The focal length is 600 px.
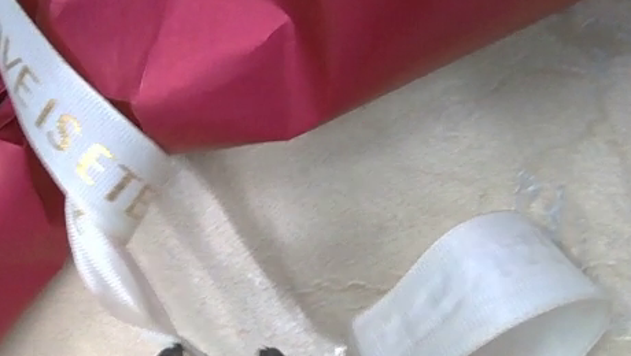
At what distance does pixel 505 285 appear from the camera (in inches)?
5.22

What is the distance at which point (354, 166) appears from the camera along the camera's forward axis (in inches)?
6.68

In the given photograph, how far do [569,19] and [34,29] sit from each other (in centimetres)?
12.4

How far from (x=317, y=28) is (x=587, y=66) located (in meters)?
0.07

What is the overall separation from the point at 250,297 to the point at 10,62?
0.318ft

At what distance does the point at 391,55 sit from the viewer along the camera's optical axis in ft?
0.38

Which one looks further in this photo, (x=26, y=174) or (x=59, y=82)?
(x=26, y=174)

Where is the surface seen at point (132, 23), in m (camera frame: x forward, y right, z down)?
(0.118, -0.037, -0.031)

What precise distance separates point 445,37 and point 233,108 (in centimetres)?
4.1

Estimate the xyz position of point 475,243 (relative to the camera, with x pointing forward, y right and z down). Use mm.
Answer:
(141, 35, 15)

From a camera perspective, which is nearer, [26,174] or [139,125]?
[139,125]

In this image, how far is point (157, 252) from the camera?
193 mm

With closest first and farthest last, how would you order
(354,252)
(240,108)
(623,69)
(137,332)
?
(240,108) < (623,69) < (354,252) < (137,332)

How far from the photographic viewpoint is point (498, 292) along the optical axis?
13.2cm

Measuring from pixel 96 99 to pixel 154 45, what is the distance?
1.8 centimetres

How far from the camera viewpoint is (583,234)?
15.5 cm

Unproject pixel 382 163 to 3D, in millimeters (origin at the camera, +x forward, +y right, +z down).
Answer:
(167, 17, -4)

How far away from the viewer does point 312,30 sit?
0.11m

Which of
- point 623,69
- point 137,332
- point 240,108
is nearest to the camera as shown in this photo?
point 240,108

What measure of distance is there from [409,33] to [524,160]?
62mm

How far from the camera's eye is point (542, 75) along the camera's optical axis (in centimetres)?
15.4

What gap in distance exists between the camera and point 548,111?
0.15m

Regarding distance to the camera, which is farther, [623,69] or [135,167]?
[623,69]
